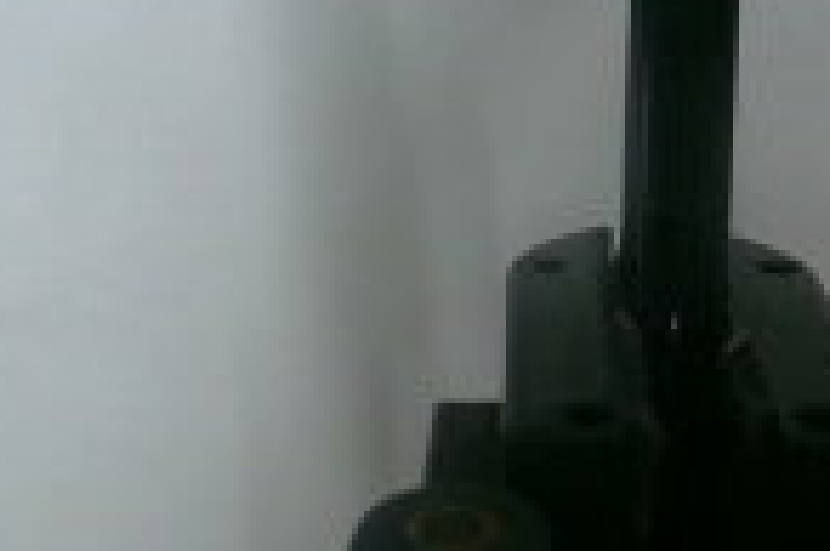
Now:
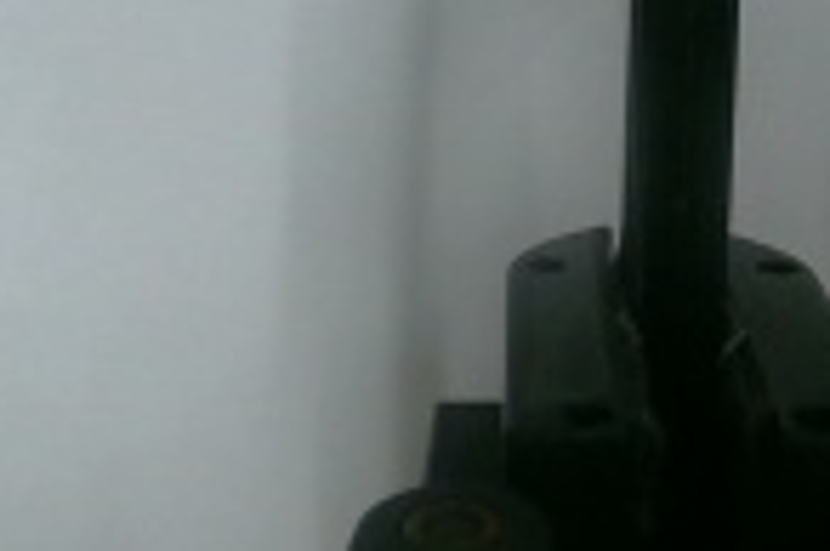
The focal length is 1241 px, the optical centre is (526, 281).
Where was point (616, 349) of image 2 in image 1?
on the gripper
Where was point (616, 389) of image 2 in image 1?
on the gripper
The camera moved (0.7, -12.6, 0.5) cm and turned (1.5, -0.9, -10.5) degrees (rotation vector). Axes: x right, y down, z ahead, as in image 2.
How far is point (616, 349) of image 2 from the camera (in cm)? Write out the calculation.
In image 1: it moves with the camera, so can't triangulate
Estimated depth ~ 9.1 cm
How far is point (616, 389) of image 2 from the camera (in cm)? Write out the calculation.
In image 1: it moves with the camera, so can't triangulate
Estimated depth ~ 8.6 cm
